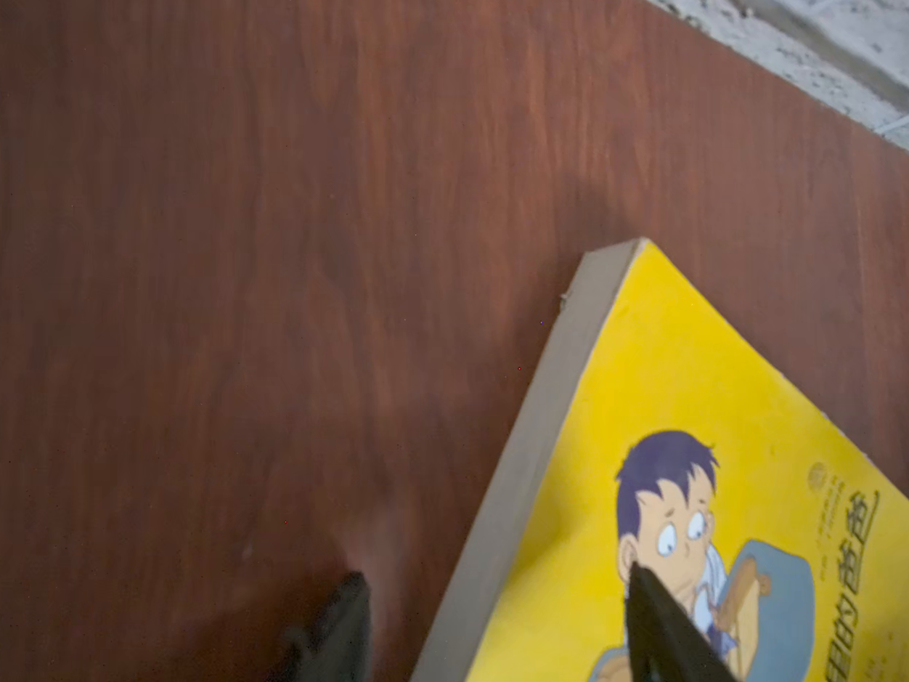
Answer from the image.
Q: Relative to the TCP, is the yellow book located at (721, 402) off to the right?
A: Yep
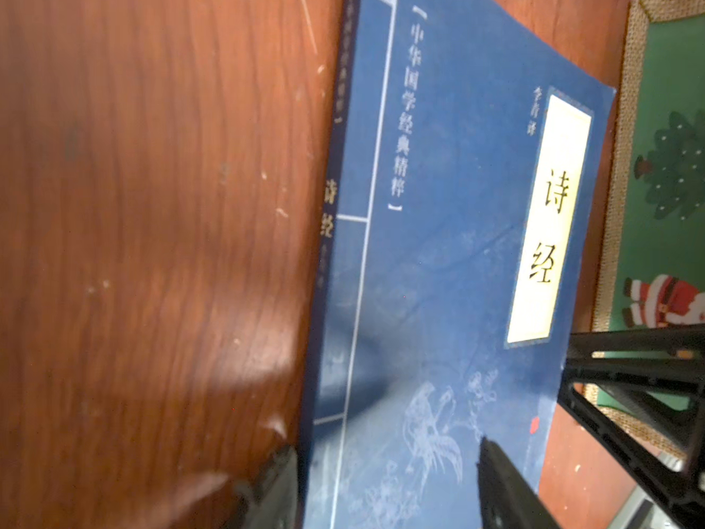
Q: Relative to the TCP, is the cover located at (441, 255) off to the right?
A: Yep
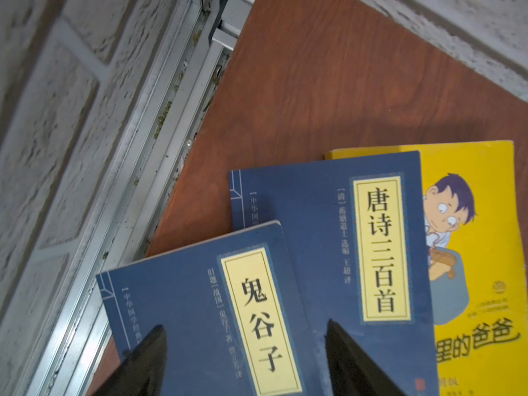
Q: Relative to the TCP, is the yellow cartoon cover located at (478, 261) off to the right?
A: Yep
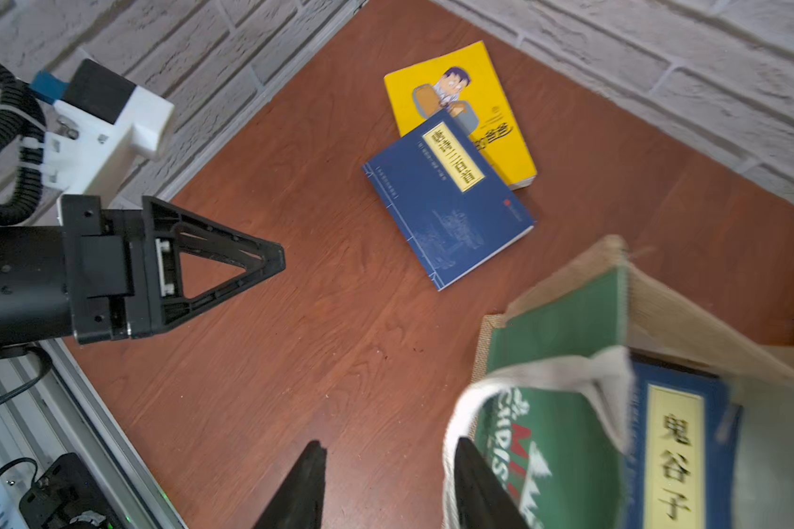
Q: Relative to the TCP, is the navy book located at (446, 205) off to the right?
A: Yep
